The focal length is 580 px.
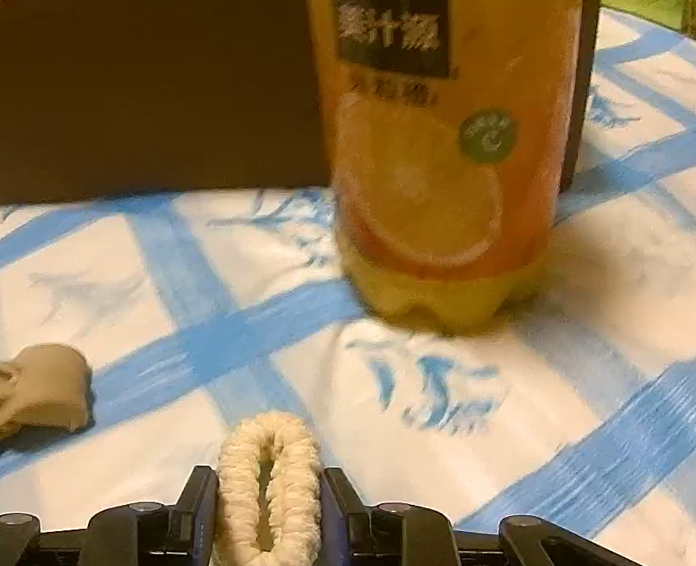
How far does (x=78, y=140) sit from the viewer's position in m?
0.263

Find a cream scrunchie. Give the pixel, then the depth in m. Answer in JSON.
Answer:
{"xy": [269, 506], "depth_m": 0.131}

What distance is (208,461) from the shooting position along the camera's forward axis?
0.583ft

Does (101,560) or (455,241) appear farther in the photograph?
(455,241)

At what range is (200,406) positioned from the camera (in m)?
0.194

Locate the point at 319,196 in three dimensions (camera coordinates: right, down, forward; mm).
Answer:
(-13, -41, 280)

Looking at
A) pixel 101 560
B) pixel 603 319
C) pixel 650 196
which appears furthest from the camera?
pixel 650 196

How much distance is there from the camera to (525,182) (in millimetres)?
180

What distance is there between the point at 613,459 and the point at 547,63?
12.2 centimetres

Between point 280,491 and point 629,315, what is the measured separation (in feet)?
0.517

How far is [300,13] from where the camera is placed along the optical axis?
0.219m

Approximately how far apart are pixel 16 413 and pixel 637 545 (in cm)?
20.3

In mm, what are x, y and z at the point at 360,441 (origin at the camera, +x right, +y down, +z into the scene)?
(4, 50, 183)

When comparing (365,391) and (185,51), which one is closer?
(365,391)

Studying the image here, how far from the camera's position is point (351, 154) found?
187 millimetres

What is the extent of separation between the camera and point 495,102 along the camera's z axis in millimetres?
157

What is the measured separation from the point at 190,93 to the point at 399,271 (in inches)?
4.90

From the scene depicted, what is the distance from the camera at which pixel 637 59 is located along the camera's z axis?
40.7 cm
